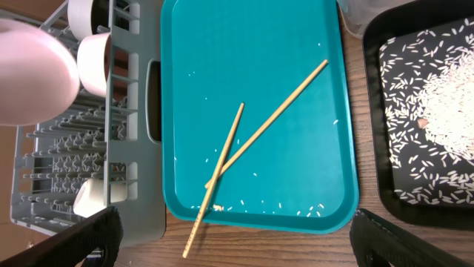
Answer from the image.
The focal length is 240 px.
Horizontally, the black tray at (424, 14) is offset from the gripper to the right.
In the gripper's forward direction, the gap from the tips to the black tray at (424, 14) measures 16.5 cm.
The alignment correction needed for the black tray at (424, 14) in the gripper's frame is 16.6 cm to the right and 7.8 cm up.
